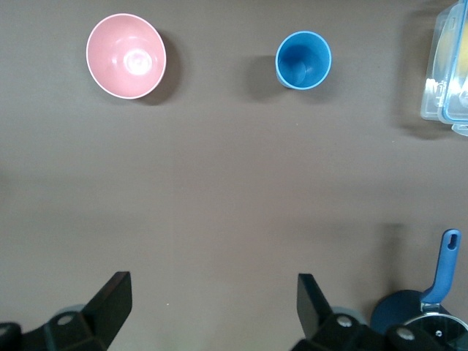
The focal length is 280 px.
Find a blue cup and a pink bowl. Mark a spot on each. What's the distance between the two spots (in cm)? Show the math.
Blue cup: at (304, 53), depth ≈ 48.0 cm
Pink bowl: at (126, 51), depth ≈ 51.0 cm
Difference in the image plane ≈ 31.7 cm
Depth difference = 51.0 - 48.0 = 3.0 cm
Straight-line distance = √(difference in the image plane² + depth difference²) = √(31.7² + 3.0²) = 31.8 cm
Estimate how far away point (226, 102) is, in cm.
53.5
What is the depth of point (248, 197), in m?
0.571
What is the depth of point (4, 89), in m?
0.540
